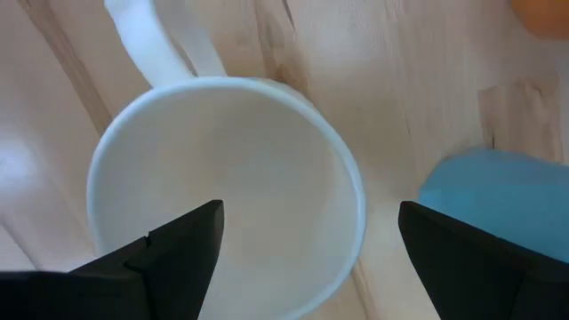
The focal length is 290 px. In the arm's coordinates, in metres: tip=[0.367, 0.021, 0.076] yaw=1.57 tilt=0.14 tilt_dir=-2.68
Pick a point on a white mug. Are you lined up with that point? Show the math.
White mug: pixel (230, 178)
Spot straight below the gripper: (310, 161)
Gap right in the picture ≈ -0.056 m
Gap up in the picture ≈ -0.011 m
Picture right, in the arm's axes = (cos(yaw), sin(yaw)) = (cos(1.57), sin(1.57)) = (0.001, 1.000)
Picture up, in the arm's axes = (-sin(yaw), cos(yaw)) = (-1.000, 0.001)
Move = gap right * picture right + gap up * picture up = -0.056 * (0.001, 1.000) + (-0.011) * (-1.000, 0.001) = (0.011, -0.056) m
New position = tip + move = (0.367, 0.021) + (0.011, -0.056) = (0.378, -0.035) m
Length of the move = sqrt(0.011^2 + (-0.056)^2) = 0.057 m
Lined up (within 0.02 m)? 0.057 >= 0.02, so no
